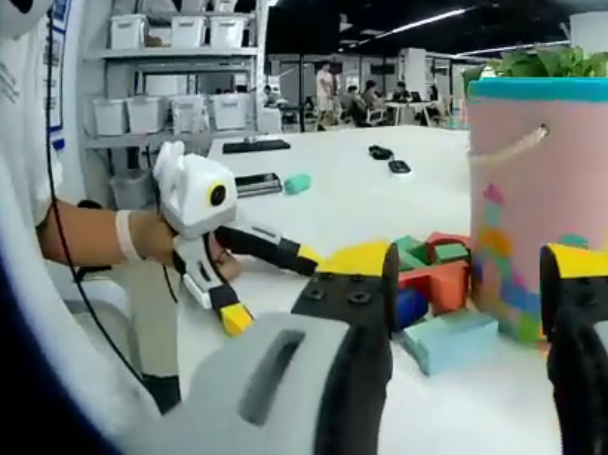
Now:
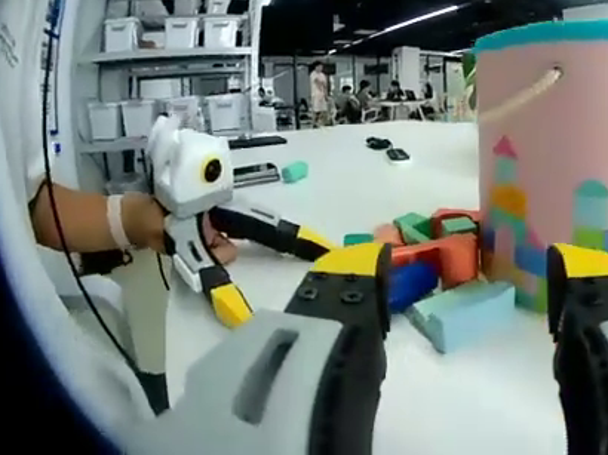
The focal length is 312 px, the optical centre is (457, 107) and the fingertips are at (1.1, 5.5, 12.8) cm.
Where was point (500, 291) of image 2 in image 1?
[484, 323]
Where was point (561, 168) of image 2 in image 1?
[545, 218]
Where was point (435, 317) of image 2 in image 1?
[422, 344]
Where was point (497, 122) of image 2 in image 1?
[487, 168]
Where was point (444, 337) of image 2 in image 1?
[430, 362]
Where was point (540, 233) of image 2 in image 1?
[524, 275]
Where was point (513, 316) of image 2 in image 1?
[496, 346]
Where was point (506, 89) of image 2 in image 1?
[496, 139]
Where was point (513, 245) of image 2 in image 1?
[500, 280]
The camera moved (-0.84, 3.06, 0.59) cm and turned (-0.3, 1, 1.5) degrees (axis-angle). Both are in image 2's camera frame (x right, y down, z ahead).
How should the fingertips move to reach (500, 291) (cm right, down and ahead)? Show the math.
Match in image 1: (484, 323)
Lens distortion: too large to triangulate
Estimated depth: about 17.5 cm
Right of the camera: about 2.8 cm
Down from the camera: about 11.9 cm
Offset = (right, down, depth) - fingertips = (2.8, 11.9, 17.5) - (1.1, 5.5, 12.8) = (1.7, 6.4, 4.7) cm
Is that point where the fingertips would close? no
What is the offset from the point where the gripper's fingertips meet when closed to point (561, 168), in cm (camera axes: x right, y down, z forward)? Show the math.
Match in image 1: (545, 218)
Lens distortion: too large to triangulate
Estimated depth: about 17.1 cm
Right of the camera: about 6.0 cm
Down from the camera: about 3.5 cm
Offset = (right, down, depth) - fingertips = (6.0, 3.5, 17.1) - (1.1, 5.5, 12.8) = (4.9, -2.0, 4.3) cm
Is that point where the fingertips would close? no
